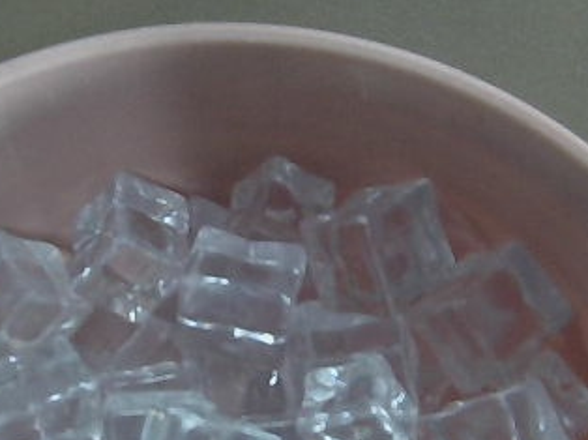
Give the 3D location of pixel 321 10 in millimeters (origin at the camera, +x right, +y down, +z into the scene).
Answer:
(8, -59, 252)

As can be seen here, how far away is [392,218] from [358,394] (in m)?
0.038

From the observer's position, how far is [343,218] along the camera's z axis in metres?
0.187

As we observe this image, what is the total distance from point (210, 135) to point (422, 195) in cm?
4.6

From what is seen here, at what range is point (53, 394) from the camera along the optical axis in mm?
181

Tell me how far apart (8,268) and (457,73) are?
0.343ft

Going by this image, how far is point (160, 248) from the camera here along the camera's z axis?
18.8cm

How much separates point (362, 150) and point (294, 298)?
0.034 m

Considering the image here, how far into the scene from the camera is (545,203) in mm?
166

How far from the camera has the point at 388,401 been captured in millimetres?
180

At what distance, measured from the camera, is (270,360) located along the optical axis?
0.181 metres

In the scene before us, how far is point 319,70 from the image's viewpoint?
15.5 cm

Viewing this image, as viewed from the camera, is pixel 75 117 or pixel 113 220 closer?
pixel 75 117

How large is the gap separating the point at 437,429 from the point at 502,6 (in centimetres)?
13.2

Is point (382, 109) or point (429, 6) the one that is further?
point (429, 6)

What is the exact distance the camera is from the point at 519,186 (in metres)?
0.166

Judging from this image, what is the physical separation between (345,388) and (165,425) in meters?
0.038

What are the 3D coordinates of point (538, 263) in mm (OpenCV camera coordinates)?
(51, 9, 184)

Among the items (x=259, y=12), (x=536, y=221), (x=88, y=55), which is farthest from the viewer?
(x=259, y=12)

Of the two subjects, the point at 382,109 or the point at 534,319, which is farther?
the point at 534,319

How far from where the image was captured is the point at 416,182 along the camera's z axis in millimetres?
185

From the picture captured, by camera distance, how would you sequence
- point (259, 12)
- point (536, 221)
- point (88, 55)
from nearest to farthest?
point (88, 55)
point (536, 221)
point (259, 12)

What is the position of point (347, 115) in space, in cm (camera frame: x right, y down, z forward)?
(1.0, -2.0, 16.9)
